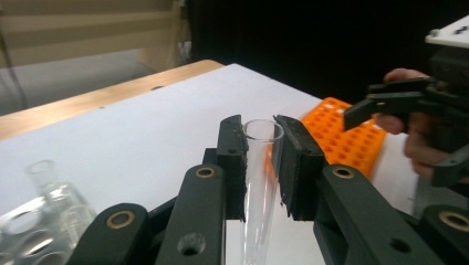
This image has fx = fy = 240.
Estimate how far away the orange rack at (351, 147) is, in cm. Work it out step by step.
Physical size ≈ 12.3 cm
Edges: (302, 119), (379, 149)
Size in pixels = sqrt((379 - 302)^2 + (149 - 119)^2) = 83 px
Depth = focal length * physical size / size in pixels = 240 * 12.3 / 83 = 35.6 cm
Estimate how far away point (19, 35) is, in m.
1.176
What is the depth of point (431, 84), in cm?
23.6
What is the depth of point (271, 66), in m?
1.319
